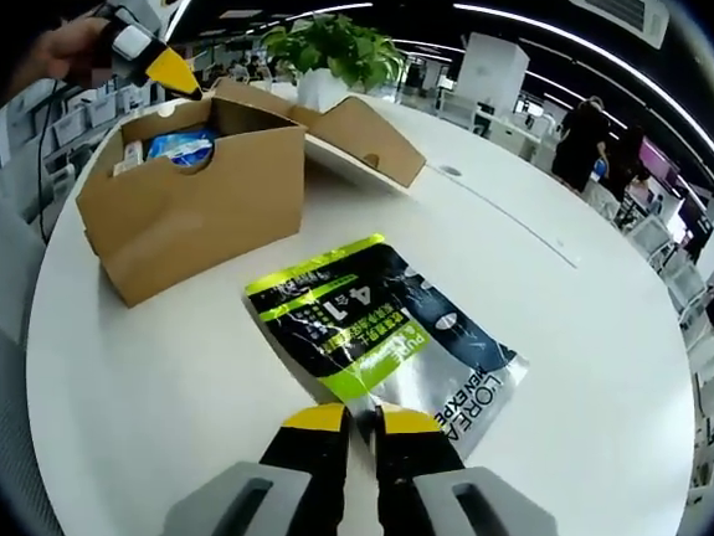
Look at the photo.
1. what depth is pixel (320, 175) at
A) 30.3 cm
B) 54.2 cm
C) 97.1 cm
A
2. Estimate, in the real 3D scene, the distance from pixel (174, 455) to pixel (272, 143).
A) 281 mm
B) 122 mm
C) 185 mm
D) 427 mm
C
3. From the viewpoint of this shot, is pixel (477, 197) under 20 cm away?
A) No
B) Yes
A
